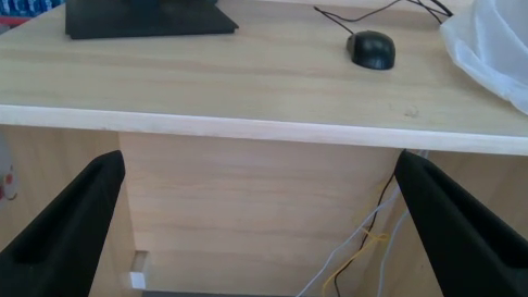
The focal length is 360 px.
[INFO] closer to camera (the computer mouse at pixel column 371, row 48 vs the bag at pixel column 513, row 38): bag
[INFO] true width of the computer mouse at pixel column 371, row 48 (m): 0.055
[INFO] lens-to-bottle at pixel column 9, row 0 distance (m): 1.600
